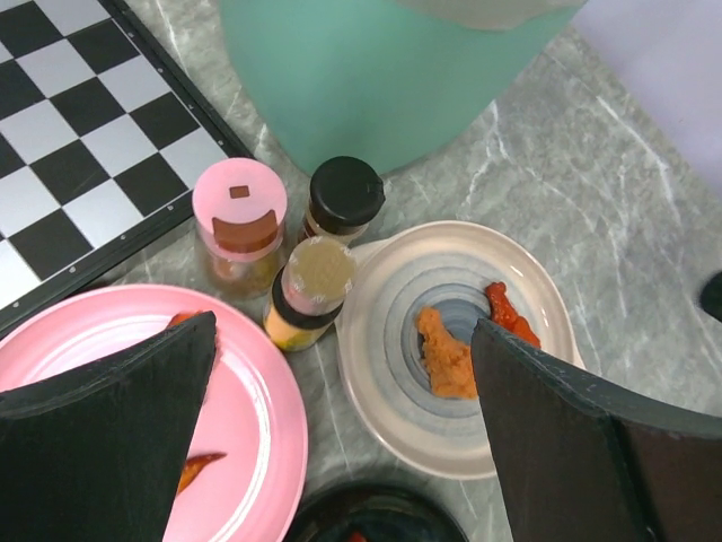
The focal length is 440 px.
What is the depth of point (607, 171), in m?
0.427
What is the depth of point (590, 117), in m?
0.439
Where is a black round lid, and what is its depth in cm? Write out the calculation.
Location: (346, 189)
Opposite edges: (310, 191), (382, 191)
Apparent size = 382 − 310 = 72 px
Actual size ≈ 4.0 cm
Distance from the camera = focal length × actual size / apparent size = 440 × 4.0 / 72 = 24.4 cm
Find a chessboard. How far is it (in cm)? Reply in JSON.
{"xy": [108, 132], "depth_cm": 29.9}
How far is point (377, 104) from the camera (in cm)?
23.7
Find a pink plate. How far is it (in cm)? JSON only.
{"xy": [244, 497], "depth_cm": 27.9}
